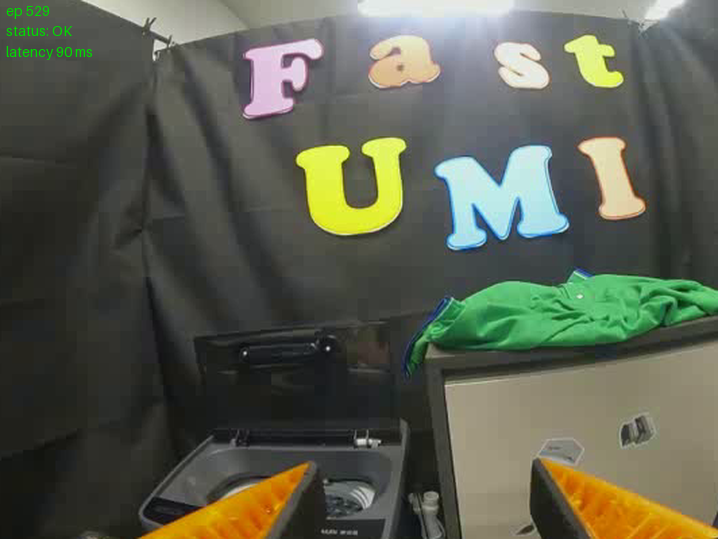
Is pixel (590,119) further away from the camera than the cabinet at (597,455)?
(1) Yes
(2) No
1
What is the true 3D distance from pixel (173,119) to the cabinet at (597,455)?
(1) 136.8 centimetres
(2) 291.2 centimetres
1
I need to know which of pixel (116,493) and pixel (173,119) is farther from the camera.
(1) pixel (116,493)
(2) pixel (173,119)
2
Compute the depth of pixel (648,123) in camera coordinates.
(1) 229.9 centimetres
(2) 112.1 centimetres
2
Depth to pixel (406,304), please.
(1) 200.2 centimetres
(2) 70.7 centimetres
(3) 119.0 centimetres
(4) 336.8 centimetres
3
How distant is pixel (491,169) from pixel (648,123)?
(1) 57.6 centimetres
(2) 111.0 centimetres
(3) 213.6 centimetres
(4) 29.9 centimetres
1
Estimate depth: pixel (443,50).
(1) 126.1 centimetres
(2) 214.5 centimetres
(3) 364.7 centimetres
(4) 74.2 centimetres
1
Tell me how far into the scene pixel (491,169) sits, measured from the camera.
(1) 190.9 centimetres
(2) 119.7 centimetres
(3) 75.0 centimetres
2
